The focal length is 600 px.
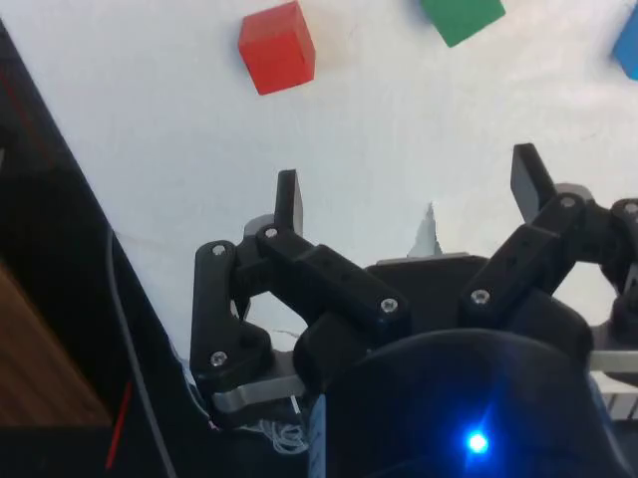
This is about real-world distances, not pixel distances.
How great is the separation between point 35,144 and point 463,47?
1.461 meters

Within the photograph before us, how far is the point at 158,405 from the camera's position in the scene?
3.939 feet

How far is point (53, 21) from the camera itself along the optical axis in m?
0.530

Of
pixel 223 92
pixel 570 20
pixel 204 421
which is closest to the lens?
pixel 570 20

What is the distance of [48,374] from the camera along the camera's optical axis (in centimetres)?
106.3

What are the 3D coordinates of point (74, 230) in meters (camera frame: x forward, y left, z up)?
(1.697, 0.686, 0.054)

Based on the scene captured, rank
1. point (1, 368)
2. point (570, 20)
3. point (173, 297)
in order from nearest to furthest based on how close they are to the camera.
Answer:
point (570, 20) → point (173, 297) → point (1, 368)

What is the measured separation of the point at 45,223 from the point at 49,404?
732 mm

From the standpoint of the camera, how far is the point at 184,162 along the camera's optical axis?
641mm

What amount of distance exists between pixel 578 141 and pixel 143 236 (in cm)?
49.3

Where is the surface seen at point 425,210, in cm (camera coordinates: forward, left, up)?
(68.0, -11.7, 4.4)

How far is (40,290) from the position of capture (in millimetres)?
1633

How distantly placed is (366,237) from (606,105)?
0.932 ft

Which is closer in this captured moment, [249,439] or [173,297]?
[173,297]

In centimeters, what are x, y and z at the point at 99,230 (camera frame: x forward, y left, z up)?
(168.4, 61.3, 5.3)

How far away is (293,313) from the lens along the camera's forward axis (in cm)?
83.1

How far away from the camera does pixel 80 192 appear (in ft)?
5.739

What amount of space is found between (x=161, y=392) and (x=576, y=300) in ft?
2.637

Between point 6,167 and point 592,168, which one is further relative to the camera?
point 6,167

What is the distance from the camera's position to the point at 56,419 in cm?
118.7

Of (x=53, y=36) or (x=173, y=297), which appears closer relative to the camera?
(x=53, y=36)

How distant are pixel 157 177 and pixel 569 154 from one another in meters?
0.431

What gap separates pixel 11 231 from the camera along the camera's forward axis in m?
1.723
